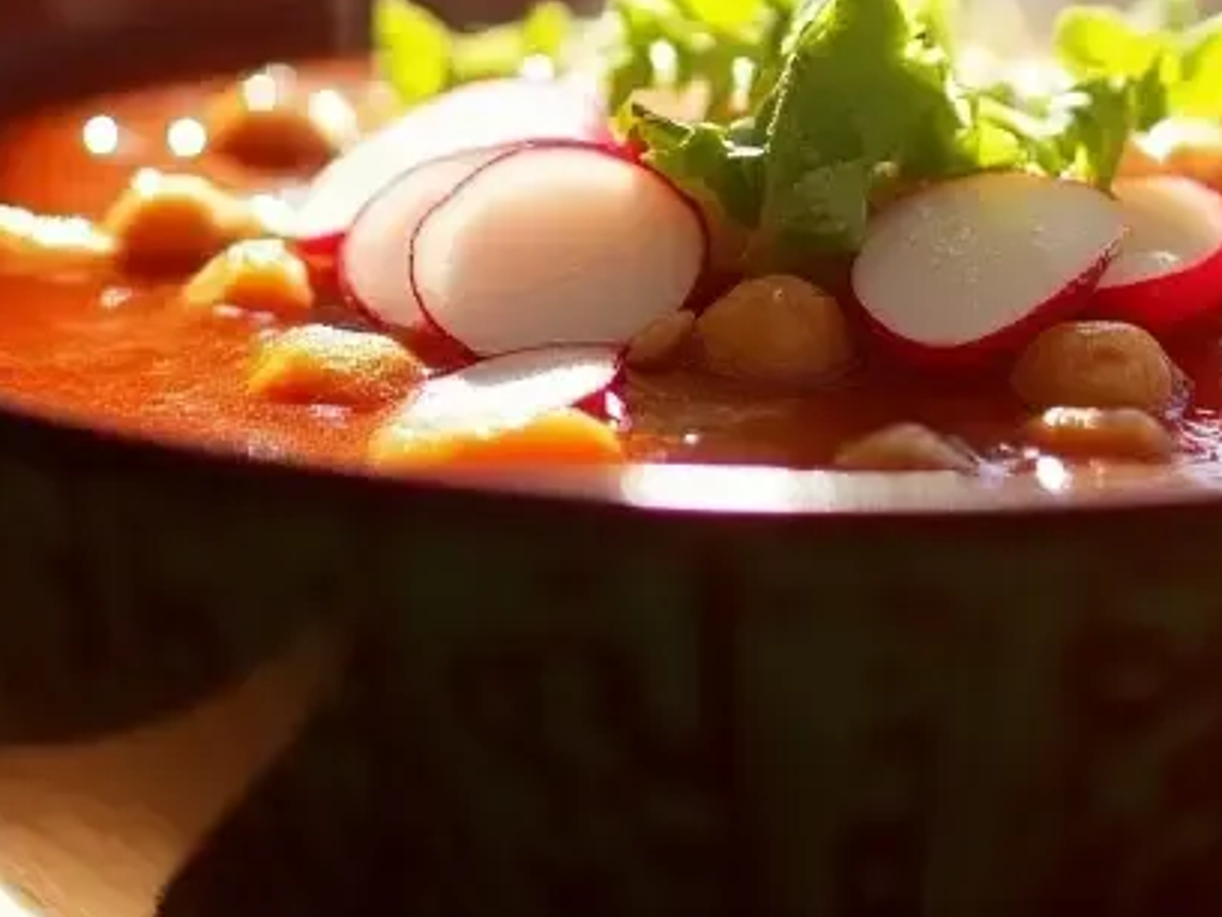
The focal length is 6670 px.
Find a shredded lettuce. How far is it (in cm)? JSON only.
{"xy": [846, 79], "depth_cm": 45.4}
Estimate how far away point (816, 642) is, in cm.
37.8
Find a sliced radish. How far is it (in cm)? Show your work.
Position in the image: (438, 142)
Opposite edges: (286, 214), (579, 88)
Size in the image = sqrt((579 - 286)^2 + (214 - 88)^2) = 319 px
Physical size: about 2.3 cm
Depth = focal length * physical size / size in the image = 6670 * 2.3 / 319 = 48.1 cm
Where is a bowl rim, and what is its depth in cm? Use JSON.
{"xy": [816, 489], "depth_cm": 38.0}
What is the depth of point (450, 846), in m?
0.389
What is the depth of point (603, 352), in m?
0.446
